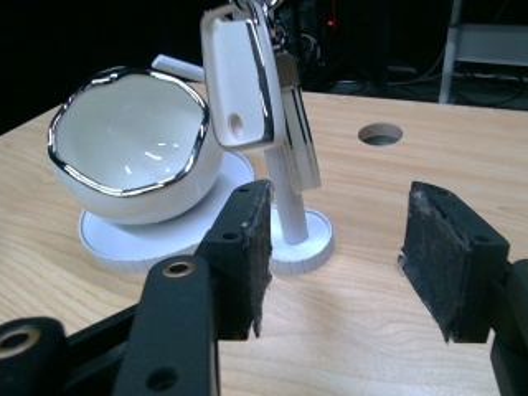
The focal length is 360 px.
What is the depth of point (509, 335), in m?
0.07
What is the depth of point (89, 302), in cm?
27.6
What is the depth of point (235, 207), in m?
0.09
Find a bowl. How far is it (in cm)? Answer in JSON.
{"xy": [136, 152], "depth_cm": 34.1}
